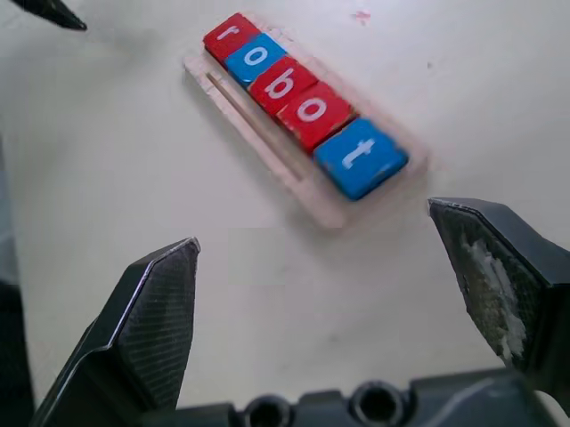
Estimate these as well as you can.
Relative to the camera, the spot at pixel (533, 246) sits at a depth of 2.6 in.
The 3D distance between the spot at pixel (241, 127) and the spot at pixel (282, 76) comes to 1.4 in.
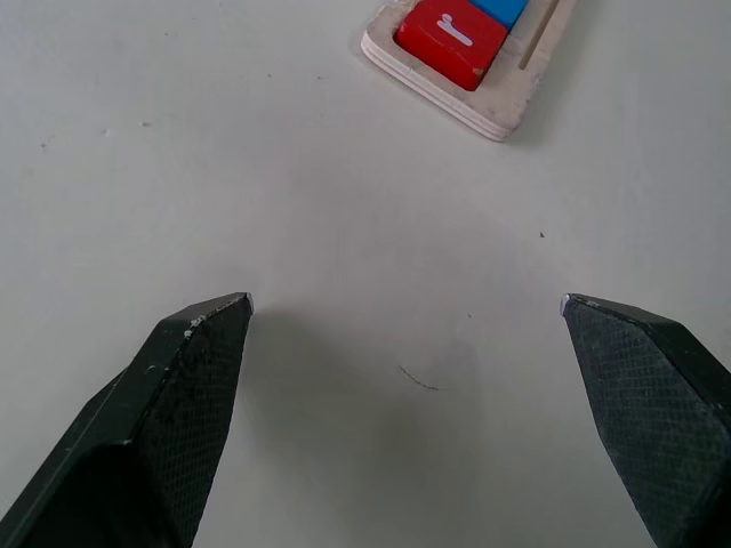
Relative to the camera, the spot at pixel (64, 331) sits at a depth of 3.9 in.
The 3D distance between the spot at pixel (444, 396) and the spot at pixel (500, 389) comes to 0.6 in.
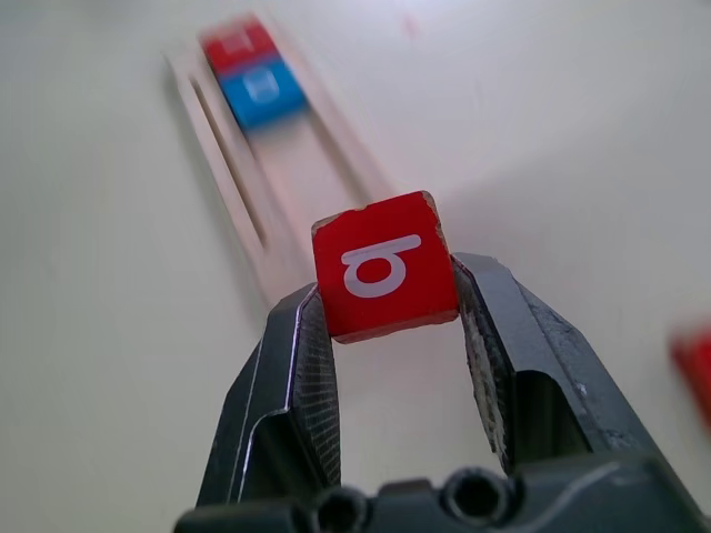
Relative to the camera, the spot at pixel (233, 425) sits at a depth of 2.5 in.
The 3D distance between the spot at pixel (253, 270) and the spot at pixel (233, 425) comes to 4.8 in.
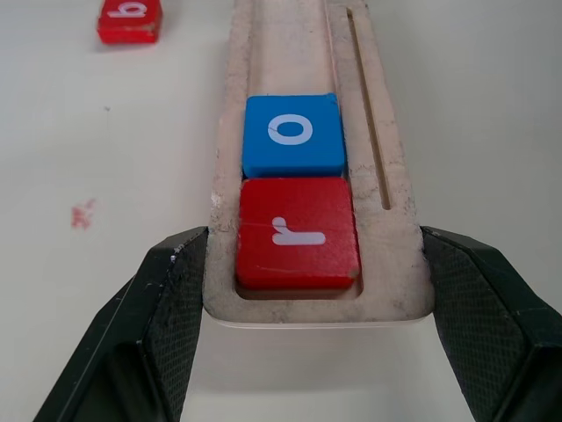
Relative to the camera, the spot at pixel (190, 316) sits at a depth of 3.2 in.
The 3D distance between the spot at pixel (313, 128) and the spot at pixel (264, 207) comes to 1.2 in.
